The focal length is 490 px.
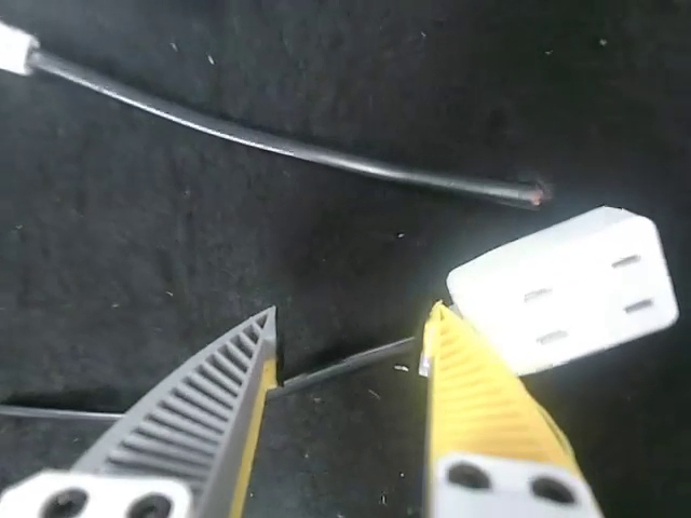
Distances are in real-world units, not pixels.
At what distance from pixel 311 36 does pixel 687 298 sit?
0.423 ft

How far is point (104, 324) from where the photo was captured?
145mm

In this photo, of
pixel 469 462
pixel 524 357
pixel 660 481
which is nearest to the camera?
pixel 469 462

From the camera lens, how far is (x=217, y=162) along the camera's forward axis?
13.6cm

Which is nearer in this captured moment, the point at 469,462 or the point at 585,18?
the point at 469,462

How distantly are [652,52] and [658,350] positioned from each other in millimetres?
84

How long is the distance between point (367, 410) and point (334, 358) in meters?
0.02

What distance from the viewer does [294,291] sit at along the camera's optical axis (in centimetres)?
14.3

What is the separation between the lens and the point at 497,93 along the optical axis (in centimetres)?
13.2

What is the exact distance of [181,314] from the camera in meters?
0.14

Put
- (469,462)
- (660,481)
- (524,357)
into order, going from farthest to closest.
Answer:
1. (660,481)
2. (524,357)
3. (469,462)

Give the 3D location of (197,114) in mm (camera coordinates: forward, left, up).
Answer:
(133, 36, 37)

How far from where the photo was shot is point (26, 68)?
0.13m

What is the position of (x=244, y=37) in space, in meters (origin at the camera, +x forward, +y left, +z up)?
(0.130, 0.023, 0.056)

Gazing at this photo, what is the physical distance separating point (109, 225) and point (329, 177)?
0.06 m

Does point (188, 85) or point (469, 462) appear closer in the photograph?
point (469, 462)

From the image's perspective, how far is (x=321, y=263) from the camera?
0.14 metres

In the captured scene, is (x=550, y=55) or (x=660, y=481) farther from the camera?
(x=660, y=481)

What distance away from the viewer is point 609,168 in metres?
0.14

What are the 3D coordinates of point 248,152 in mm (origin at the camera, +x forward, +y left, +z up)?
(135, 23, 27)

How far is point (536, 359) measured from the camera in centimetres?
12.6

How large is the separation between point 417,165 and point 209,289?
0.07m

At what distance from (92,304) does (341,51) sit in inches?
3.96
